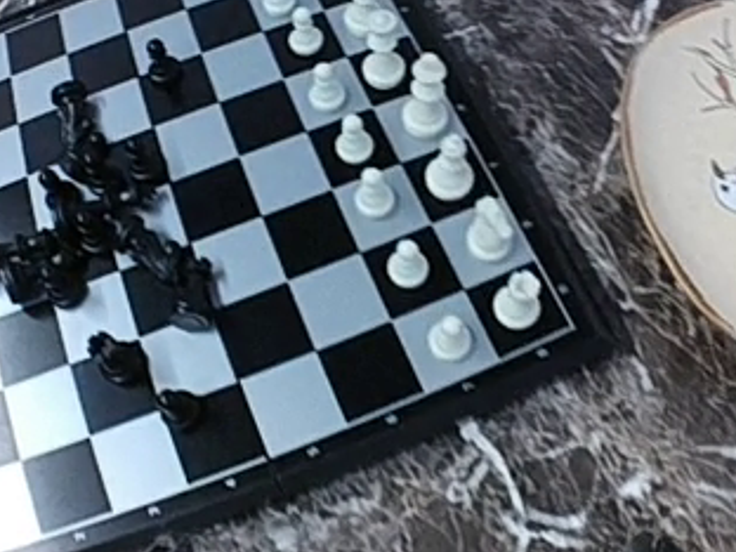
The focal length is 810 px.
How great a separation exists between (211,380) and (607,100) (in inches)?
8.82

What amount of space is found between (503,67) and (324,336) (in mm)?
164

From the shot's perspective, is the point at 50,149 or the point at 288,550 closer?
the point at 288,550

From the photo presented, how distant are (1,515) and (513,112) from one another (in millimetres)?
287

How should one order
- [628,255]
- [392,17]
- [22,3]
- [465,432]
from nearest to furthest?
[465,432]
[628,255]
[392,17]
[22,3]

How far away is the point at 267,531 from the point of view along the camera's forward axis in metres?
0.30

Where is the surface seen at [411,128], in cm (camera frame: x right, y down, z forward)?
(1.9, -6.3, 34.5)

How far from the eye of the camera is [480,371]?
1.009ft

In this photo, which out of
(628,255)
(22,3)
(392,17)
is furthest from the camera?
(22,3)

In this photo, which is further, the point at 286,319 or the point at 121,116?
the point at 121,116

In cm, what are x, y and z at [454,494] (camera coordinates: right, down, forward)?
(3.2, 8.5, 30.6)

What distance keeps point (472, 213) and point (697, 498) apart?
15.0 centimetres

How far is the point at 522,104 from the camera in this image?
0.37 meters

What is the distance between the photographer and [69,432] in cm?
30.3

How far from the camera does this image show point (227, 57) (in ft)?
1.21

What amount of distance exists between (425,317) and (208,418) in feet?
0.30

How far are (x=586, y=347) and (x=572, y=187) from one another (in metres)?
0.08

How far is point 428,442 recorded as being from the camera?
0.32 m

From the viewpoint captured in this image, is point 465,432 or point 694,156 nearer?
point 465,432

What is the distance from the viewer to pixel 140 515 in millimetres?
291

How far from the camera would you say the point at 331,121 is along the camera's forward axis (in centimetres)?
35.3

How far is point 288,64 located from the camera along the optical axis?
36.7cm

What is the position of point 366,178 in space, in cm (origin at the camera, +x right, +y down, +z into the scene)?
(-0.1, -4.0, 33.2)
